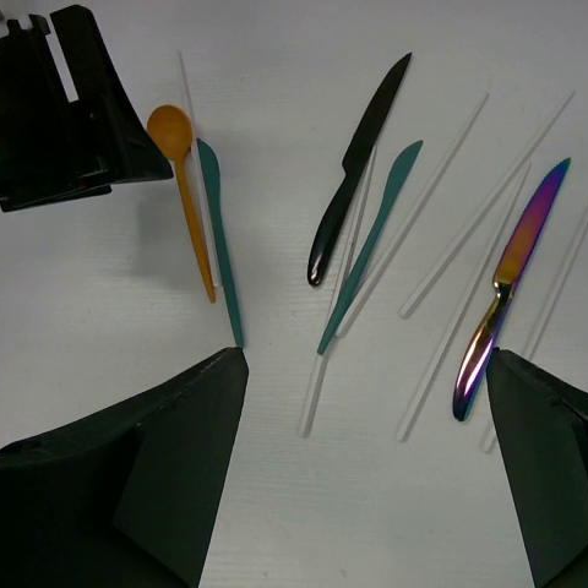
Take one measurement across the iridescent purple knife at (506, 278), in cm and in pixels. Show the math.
Actual span ≈ 19.7 cm
Edge pixels: (453, 412), (551, 169)
Apparent span = sqrt((551 - 453)^2 + (412 - 169)^2) = 262 px
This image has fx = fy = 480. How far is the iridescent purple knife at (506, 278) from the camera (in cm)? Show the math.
Depth = focal length * actual span / apparent span = 480 * 19.7 / 262 = 36.1 cm
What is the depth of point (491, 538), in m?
0.31
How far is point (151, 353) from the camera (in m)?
0.37
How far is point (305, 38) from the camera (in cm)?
42.3
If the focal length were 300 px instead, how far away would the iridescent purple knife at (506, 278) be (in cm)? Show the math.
Depth = focal length * actual span / apparent span = 300 * 19.7 / 262 = 22.6 cm
